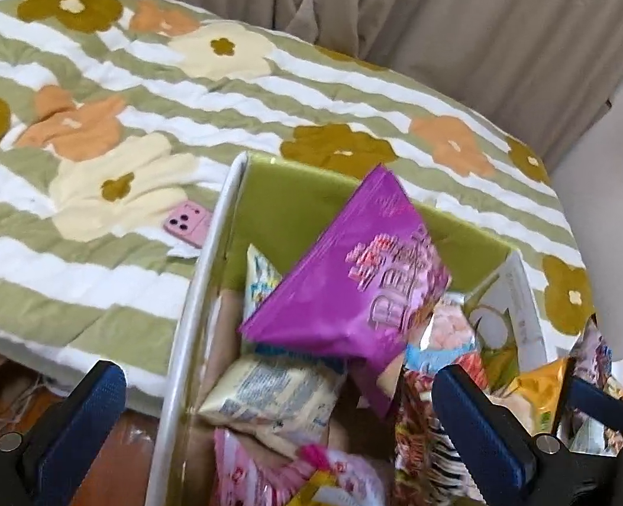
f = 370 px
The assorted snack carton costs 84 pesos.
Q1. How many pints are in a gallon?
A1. There are 8 pints in a gallon.

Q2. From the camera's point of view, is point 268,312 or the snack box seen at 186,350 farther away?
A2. point 268,312

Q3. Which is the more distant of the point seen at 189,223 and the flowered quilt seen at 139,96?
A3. the flowered quilt

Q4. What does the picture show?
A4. A gripper is over an open box of wrapped snacks, with a bed behind it.

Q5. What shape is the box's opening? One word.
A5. Rectangular

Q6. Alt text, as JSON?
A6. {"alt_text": "An open box of colourful snack packets beside a patterned bed"}

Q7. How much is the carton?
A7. The carton costs 84 pesos.

